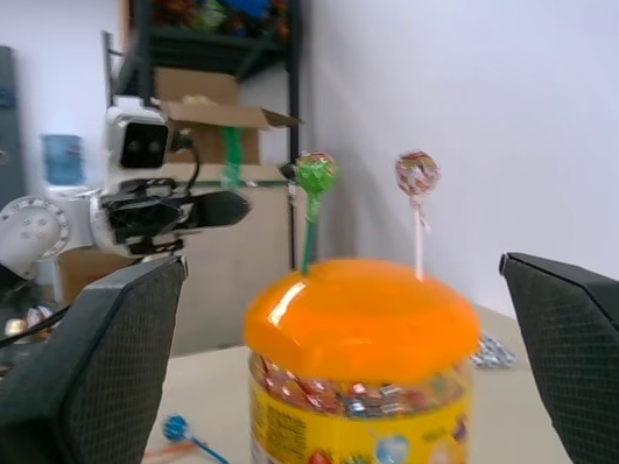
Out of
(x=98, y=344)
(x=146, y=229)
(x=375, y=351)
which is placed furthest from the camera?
(x=146, y=229)

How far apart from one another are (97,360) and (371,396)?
0.20 m

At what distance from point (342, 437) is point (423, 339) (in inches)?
2.73

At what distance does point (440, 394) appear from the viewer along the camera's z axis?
0.808ft

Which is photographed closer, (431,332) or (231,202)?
(431,332)

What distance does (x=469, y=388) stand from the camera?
0.27 m

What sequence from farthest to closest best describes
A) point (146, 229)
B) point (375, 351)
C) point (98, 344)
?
point (146, 229) → point (375, 351) → point (98, 344)

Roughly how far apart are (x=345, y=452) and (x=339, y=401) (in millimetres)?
28

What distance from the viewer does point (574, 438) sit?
0.241 feet

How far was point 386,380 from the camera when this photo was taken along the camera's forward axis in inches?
9.43

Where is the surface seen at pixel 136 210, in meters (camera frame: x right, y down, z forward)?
(-0.144, -0.018, 0.390)

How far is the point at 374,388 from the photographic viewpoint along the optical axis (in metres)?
0.24

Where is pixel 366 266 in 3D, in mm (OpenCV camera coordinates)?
(39, 23, 311)

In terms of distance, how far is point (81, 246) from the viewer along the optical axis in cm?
42.9

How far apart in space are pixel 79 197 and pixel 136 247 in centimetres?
7.8

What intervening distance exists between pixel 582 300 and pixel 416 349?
176 millimetres

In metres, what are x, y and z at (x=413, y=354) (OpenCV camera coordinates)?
(0.055, 0.065, 0.239)

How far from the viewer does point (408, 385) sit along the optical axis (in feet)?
0.79

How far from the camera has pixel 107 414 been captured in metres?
0.07

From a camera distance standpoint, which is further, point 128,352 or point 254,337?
point 254,337

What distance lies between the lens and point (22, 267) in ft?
1.32

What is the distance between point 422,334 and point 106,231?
282 millimetres
